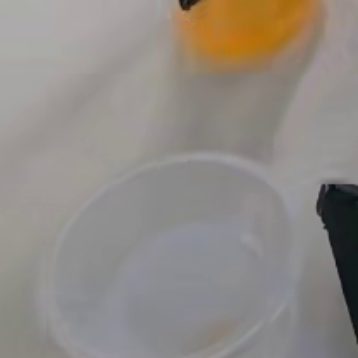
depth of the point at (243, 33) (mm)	445
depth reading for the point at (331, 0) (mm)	454
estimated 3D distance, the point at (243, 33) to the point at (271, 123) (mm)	80
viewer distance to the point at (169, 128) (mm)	421
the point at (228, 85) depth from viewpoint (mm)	430
